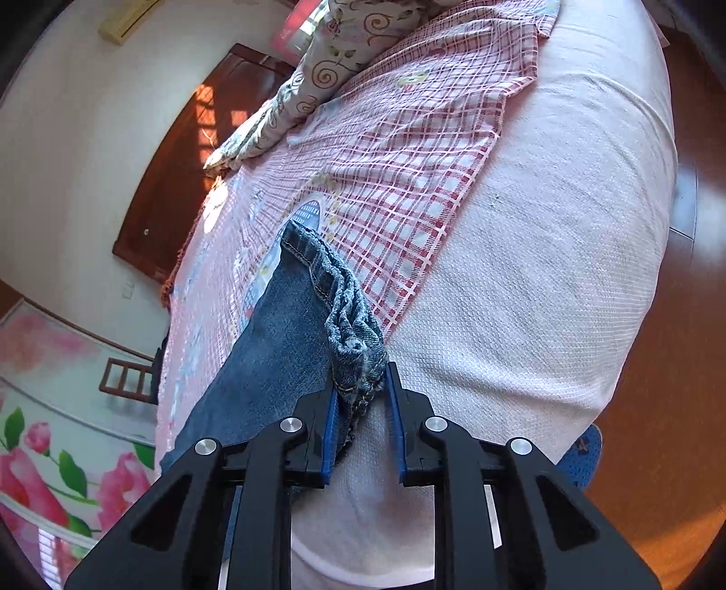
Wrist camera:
the spot at pixel <411, 477> vs the bunched leg hems @ <349, 336> nearer: spot at pixel <411, 477>
the spot at pixel <136, 213> z-depth (inches): 55.9
the spot at pixel <243, 427> depth from viewpoint (inches): 7.1
the bunched leg hems @ <349, 336> → the checked sheet @ <408, 191> length (inches): 3.6
how much farther the spot at pixel <370, 180> is than the spot at pixel <502, 225> (inches): 3.0
camera range to the checked sheet @ <408, 191> (inches): 6.0
depth at the spot at pixel <583, 190> (inches): 3.2
lens-to-spot at pixel <481, 228> distance (inches): 4.4
